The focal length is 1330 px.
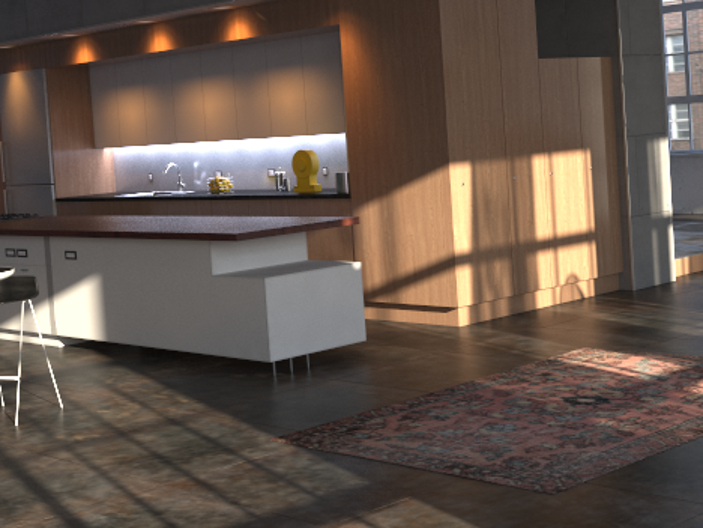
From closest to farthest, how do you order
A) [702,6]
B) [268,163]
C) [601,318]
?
[601,318] < [268,163] < [702,6]

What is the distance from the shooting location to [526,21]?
10.8 meters

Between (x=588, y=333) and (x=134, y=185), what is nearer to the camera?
(x=588, y=333)

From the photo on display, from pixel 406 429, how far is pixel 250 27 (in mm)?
5549

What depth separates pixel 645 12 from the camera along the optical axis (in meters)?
11.8

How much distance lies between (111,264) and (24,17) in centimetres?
450

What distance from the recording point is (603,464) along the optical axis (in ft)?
20.2

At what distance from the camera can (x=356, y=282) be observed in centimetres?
925

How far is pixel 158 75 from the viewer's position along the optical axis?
44.2ft

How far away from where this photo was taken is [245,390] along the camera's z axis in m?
8.37

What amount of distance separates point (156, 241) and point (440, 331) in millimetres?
2303

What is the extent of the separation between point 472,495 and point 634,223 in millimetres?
6448

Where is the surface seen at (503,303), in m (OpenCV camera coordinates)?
(1.21, 0.31, 10.78)

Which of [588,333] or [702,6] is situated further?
[702,6]

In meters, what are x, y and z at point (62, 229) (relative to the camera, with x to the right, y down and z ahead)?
(-2.24, -0.27, 10.17)

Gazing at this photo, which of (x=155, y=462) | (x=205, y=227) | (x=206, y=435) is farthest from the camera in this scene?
(x=205, y=227)

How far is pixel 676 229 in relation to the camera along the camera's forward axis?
15426 mm

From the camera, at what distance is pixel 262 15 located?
1148 cm

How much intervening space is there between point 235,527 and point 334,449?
1266mm

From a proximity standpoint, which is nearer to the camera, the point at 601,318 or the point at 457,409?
the point at 457,409

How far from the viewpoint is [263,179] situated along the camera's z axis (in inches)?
508

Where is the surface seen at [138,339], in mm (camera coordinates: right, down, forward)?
(-1557, 549, 9705)

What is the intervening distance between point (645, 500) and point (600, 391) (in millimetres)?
2087
